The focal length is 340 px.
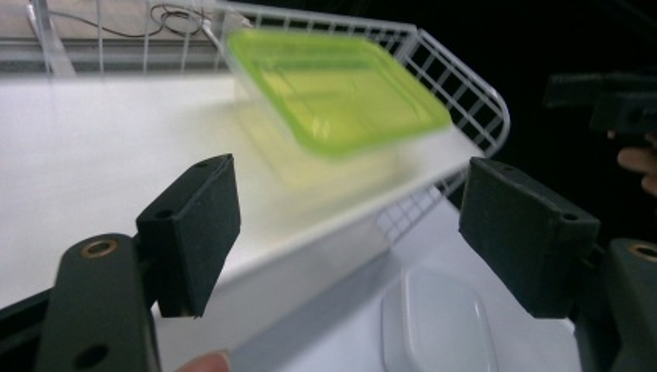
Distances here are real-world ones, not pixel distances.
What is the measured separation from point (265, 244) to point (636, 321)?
0.150 meters

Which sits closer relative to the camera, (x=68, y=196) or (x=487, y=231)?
(x=487, y=231)

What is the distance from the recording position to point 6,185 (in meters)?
0.148

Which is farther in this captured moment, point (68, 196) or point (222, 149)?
point (222, 149)

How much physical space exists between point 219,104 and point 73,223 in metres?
0.121

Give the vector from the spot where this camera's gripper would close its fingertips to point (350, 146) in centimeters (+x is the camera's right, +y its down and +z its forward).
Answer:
(0.7, -1.7, 7.5)

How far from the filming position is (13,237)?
13.6cm

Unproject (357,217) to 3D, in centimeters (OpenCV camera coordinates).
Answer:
(1.9, 2.1, 22.1)

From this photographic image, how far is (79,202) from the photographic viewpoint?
0.510ft

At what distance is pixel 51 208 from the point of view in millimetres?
149

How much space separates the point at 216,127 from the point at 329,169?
0.081 metres

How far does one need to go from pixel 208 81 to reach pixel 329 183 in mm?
119

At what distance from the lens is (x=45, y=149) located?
165mm

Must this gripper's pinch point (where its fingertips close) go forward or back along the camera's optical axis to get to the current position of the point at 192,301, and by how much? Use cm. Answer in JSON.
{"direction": "back", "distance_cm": 3.0}

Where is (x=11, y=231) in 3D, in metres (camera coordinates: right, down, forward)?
(-0.130, 0.019, 0.137)

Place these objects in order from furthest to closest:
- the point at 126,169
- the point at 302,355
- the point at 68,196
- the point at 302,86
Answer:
1. the point at 302,355
2. the point at 302,86
3. the point at 126,169
4. the point at 68,196

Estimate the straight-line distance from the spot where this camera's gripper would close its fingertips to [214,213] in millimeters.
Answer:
41

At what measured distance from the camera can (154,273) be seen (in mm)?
73

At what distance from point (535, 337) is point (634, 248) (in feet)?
1.813

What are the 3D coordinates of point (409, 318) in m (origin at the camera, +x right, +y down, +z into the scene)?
(0.086, 0.140, 0.354)

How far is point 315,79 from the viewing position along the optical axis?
0.260 meters

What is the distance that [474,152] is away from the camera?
0.356 meters

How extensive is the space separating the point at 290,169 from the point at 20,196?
0.444 feet

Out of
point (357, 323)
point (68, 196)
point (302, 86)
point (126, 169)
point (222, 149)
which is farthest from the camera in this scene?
point (357, 323)

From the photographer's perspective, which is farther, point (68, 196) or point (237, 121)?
point (237, 121)

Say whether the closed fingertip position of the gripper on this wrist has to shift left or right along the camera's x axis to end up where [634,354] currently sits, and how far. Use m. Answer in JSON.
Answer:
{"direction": "right", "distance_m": 0.044}

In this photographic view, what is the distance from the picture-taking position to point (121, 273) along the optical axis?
6.2 cm
